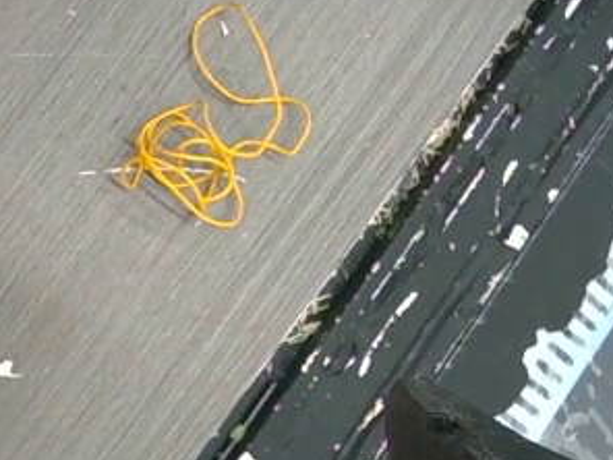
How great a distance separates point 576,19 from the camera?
492mm

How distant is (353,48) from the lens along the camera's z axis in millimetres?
450

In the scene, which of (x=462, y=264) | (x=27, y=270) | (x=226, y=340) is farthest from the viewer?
(x=462, y=264)

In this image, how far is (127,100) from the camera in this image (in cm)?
41.4

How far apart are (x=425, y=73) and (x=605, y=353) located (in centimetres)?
17.4

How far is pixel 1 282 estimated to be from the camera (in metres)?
0.394

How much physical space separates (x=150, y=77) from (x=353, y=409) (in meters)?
0.189

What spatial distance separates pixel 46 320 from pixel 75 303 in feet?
0.050

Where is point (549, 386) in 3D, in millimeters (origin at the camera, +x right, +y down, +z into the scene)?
(123, 81, 480)

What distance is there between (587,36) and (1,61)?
0.977 ft

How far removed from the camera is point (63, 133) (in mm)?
404

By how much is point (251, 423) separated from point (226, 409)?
0.015 meters

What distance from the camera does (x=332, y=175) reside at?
0.446 m

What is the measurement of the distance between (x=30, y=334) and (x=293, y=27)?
0.632 feet

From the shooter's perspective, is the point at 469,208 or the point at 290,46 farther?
the point at 469,208

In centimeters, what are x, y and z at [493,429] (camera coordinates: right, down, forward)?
(2.3, 2.5, 11.6)

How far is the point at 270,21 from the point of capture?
437 mm

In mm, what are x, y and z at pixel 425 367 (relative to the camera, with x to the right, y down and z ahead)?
(58, 70, 460)

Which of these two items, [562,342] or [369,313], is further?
[562,342]

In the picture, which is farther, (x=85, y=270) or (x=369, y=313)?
(x=369, y=313)

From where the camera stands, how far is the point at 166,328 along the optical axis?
1.373 feet

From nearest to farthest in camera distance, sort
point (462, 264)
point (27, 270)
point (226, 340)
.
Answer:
point (27, 270) < point (226, 340) < point (462, 264)

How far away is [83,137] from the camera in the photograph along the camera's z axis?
0.407m
